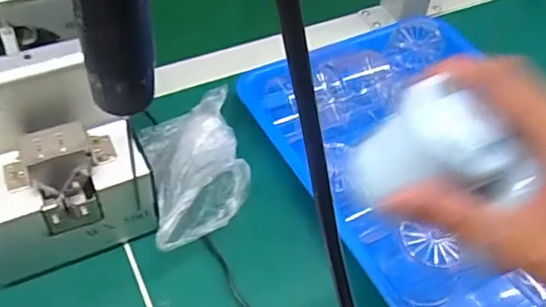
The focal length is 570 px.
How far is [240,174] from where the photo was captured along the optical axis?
46.5 centimetres

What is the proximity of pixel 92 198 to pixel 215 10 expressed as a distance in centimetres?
70.3

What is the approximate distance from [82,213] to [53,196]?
2.3 centimetres

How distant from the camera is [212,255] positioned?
441mm

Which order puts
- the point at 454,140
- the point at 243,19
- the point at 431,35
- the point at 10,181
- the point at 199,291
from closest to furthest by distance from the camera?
the point at 454,140 → the point at 10,181 → the point at 199,291 → the point at 431,35 → the point at 243,19

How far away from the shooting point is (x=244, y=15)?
102.0cm

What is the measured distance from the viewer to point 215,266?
0.435m

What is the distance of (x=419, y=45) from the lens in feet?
1.855

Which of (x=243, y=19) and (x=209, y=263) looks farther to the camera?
(x=243, y=19)

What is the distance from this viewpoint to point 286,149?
49.1cm

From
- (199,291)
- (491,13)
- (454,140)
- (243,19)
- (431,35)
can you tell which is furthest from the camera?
(243,19)

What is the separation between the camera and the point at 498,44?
31.73 inches

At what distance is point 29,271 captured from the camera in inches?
16.33

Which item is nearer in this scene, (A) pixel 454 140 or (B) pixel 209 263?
(A) pixel 454 140

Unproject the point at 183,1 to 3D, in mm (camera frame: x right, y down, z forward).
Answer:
(-164, -278, 1034)

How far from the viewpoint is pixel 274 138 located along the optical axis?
19.66 inches

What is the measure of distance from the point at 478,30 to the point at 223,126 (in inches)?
20.10

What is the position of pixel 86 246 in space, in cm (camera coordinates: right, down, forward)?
(-14.1, 7.1, 42.9)

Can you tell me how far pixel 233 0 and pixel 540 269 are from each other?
84.5cm

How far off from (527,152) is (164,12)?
0.878m

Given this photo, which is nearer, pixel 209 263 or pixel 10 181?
pixel 10 181

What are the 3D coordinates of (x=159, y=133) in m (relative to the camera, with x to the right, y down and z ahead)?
(-0.099, -0.017, 0.493)

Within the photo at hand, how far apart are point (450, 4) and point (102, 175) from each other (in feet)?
2.029
